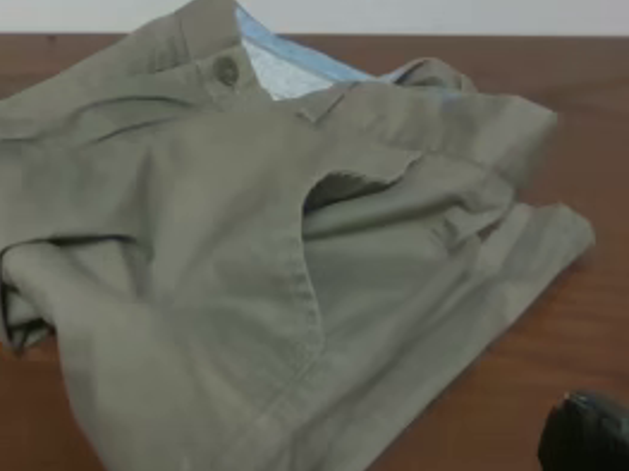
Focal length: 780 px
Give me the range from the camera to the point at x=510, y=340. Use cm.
It's about 35.4 centimeters away.
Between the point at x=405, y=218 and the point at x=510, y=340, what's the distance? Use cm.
Around 6.7 centimeters, point to point.
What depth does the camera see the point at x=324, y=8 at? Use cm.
The depth is 59.9 centimeters.
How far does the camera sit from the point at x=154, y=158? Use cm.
34.2 centimeters from the camera.
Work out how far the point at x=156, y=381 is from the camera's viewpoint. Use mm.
I'd estimate 253 millimeters.
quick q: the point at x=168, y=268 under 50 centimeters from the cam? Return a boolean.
true
